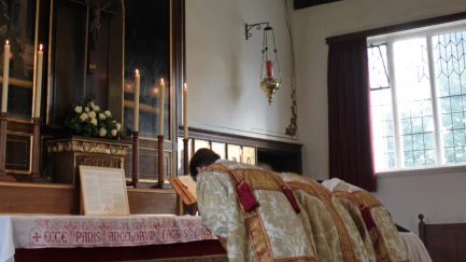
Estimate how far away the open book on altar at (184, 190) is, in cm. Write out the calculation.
Opposite edges: (178, 176), (195, 204)
True span ~ 25.0 cm
Apparent span = sqrt((195 - 178)**2 + (204 - 176)**2) = 33 px
Focal length ~ 720 px
Depth = focal length * true span / apparent span = 720 * 25.0 / 33 = 545.5 cm
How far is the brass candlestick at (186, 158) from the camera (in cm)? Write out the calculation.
Opposite edges: (186, 137), (186, 175)
True span ~ 36.4 cm
Apparent span = 175 - 137 = 38 px
Depth = focal length * true span / apparent span = 720 * 36.4 / 38 = 689.7 cm
